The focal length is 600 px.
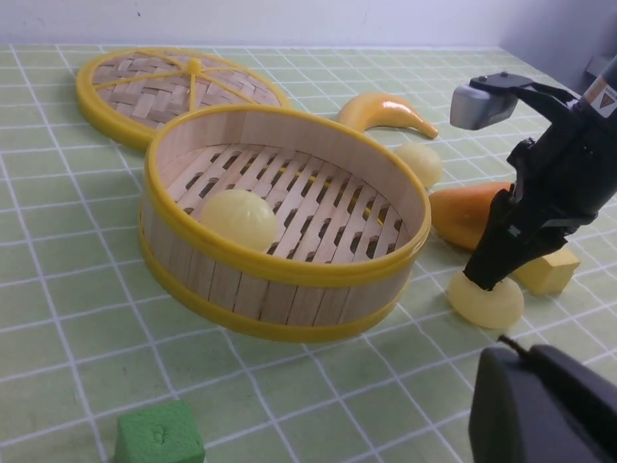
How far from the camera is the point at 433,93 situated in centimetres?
88.8

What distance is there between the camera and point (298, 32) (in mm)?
895

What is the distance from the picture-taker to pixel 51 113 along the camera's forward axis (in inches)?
22.48

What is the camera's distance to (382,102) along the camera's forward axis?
2.308 feet

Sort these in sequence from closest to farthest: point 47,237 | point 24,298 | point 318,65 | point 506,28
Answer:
point 24,298
point 47,237
point 318,65
point 506,28

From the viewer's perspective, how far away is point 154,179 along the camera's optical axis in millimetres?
410

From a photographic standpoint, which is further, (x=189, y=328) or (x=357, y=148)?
(x=357, y=148)

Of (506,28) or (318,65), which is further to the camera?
(506,28)

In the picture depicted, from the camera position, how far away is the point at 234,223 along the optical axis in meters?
0.41

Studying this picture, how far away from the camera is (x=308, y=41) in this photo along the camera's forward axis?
0.91 meters

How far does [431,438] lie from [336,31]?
0.71 metres

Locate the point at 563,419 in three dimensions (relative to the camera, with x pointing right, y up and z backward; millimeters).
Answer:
(38, -28, -92)

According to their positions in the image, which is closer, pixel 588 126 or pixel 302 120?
pixel 588 126

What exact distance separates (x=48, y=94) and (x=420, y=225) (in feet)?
1.30

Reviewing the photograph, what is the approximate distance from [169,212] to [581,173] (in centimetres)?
26.7

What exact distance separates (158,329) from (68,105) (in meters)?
0.31

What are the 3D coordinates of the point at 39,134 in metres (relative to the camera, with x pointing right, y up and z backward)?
(-0.243, 0.088, -0.538)

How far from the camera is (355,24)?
37.10 inches

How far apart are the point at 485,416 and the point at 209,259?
11.36 inches

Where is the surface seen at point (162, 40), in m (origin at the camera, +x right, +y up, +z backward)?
(-0.190, 0.249, -0.783)

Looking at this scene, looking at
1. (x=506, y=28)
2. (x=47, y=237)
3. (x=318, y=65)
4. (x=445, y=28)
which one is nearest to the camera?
(x=47, y=237)

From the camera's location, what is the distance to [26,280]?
0.39 metres
